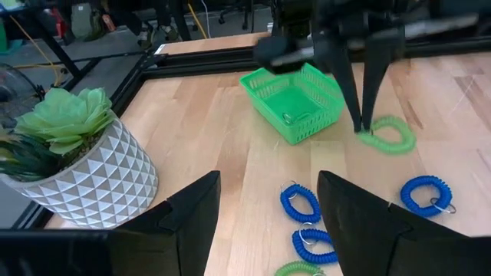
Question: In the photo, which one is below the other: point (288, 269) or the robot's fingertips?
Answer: In the photo, point (288, 269) is below the robot's fingertips.

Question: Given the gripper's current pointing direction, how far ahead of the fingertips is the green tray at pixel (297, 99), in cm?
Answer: Roughly 35.0 cm ahead of the tips.

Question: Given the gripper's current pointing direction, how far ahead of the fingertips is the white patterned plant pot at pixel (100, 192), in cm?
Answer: Roughly 15.0 cm ahead of the tips.

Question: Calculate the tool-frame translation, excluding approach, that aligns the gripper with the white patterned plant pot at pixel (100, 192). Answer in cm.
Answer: Move the gripper 18.1 cm to the left and 9.9 cm down.

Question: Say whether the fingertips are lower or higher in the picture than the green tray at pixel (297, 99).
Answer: In the picture, the fingertips appear lower than the green tray at pixel (297, 99).

